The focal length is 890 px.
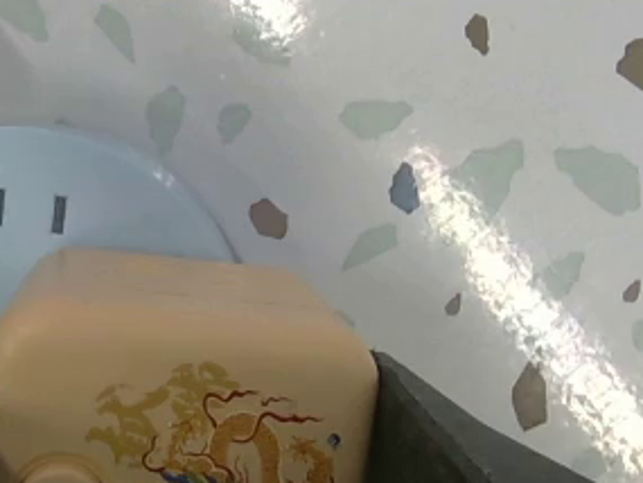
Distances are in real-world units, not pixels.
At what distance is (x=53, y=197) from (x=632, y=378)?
134 mm

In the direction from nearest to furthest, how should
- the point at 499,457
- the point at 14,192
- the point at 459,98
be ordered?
1. the point at 499,457
2. the point at 14,192
3. the point at 459,98

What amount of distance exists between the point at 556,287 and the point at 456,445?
11.2cm

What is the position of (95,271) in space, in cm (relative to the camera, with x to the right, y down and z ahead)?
(-3.7, 0.5, 14.1)

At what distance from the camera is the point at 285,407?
123mm

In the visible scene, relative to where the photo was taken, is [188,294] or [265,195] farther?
[265,195]

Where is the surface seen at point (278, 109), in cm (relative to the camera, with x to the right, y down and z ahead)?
(-1.0, -3.1, 21.0)

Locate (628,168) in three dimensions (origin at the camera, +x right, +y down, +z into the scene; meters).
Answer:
(0.066, -0.016, 0.208)

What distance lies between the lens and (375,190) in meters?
0.209

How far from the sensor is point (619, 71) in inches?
8.15

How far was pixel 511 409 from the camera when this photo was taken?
21.0 cm

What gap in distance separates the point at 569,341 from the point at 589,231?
25 mm

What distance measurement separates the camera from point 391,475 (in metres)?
0.123

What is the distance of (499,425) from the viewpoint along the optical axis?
210 millimetres

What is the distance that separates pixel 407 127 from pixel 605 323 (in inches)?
2.45

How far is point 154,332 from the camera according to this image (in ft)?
0.389

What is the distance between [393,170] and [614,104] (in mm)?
49

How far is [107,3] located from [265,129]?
0.049m

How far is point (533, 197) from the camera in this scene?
0.684ft

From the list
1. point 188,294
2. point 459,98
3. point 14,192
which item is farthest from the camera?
point 459,98

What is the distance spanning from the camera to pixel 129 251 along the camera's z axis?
0.598 feet

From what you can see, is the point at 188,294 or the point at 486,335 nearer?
the point at 188,294

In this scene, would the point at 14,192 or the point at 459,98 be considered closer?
the point at 14,192
